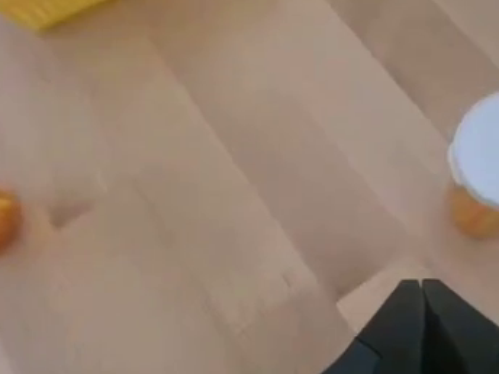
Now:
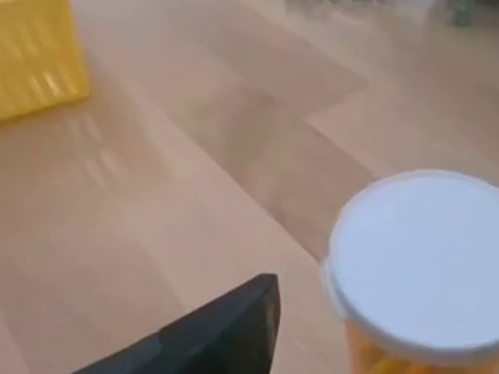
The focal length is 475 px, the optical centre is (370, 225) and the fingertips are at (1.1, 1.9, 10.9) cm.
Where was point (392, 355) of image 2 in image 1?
[480, 204]
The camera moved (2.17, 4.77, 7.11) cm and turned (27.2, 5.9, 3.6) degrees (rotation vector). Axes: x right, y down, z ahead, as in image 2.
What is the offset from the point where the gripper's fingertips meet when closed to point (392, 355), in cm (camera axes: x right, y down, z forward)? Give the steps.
In image 1: (480, 204)
Lens distortion: small
Without the rotation = (480, 204) rotated by (-27.2, -5.9, -3.6) degrees = (442, 435)
Parallax in y = 435 - 355 = 80 px
Pixels from centre = 435 - 225 = 210 px
Depth = (focal length × move down - pixels from centre × move ahead) / parallax = (475 × 4.77 - 210 × 7.11) / 80 = (2265.75 - 1493.1) / 80 = 772.65 / 80 = 9.7 cm
Right of the camera = (x - centre x) × depth / focal length = (392 - 370) × 9.7 / 475 = 0.4 cm
Down from the camera = (y - centre y) × depth / focal length = (355 - 225) × 9.7 / 475 = 2.7 cm
Offset = (right, down, depth) - fingertips = (0.4, 2.7, 9.7) - (1.1, 1.9, 10.9) = (-0.7, 0.8, -1.2) cm
Would closing now pinch that exact spot? yes
